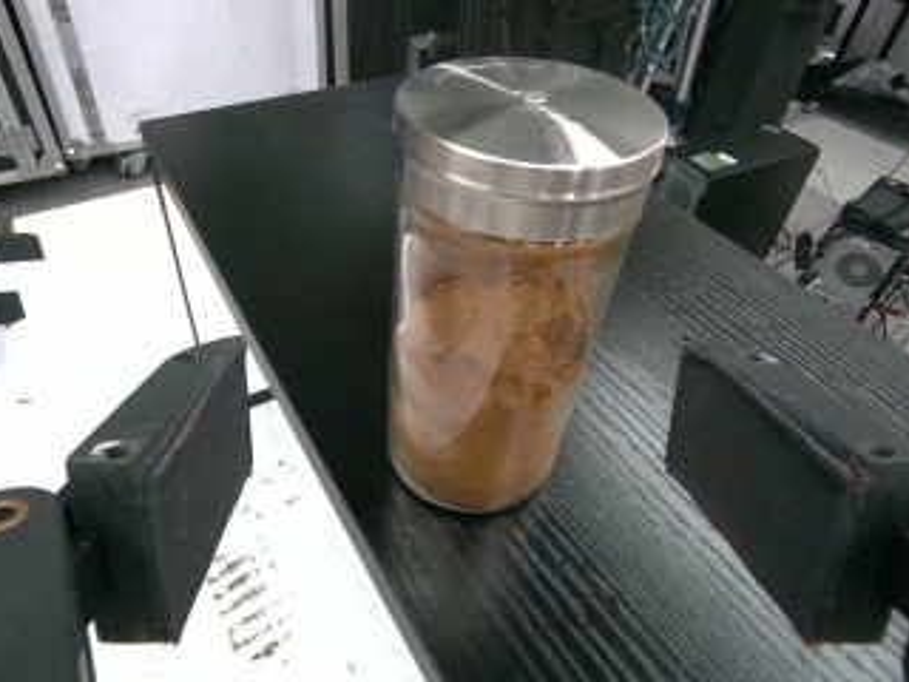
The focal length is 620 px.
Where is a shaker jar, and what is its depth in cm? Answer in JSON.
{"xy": [529, 134], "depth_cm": 10.1}
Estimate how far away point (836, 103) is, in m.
2.50
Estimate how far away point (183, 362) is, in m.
0.09
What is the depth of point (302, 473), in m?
0.42
